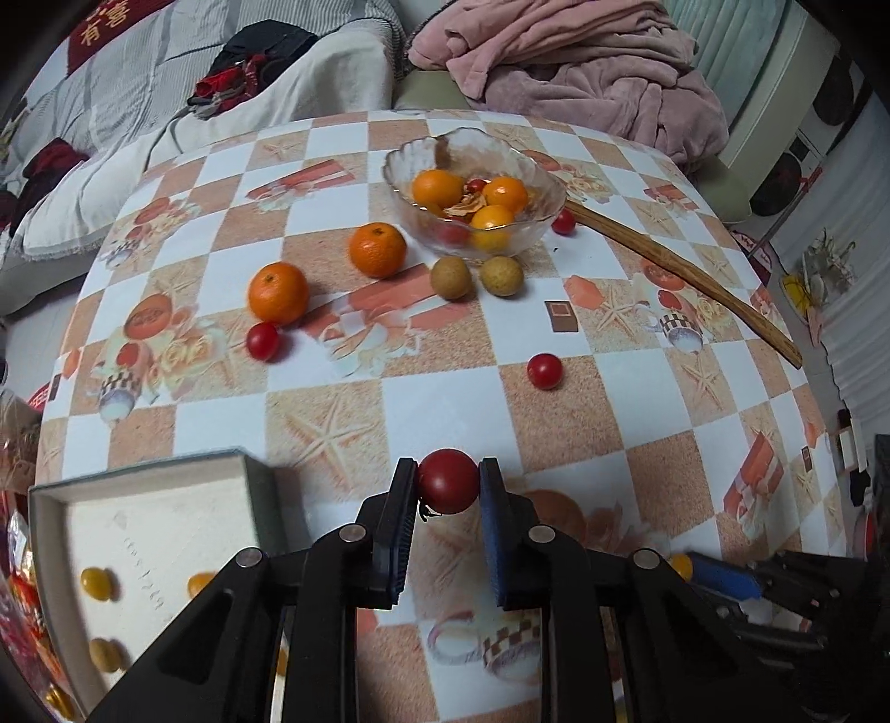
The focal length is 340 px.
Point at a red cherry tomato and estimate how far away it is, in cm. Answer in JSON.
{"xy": [449, 475], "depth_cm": 11.4}
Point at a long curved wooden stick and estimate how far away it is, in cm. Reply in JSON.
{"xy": [638, 242], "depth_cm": 25.6}
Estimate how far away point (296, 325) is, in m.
0.193
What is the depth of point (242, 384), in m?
0.174
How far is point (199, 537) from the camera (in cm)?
13.0
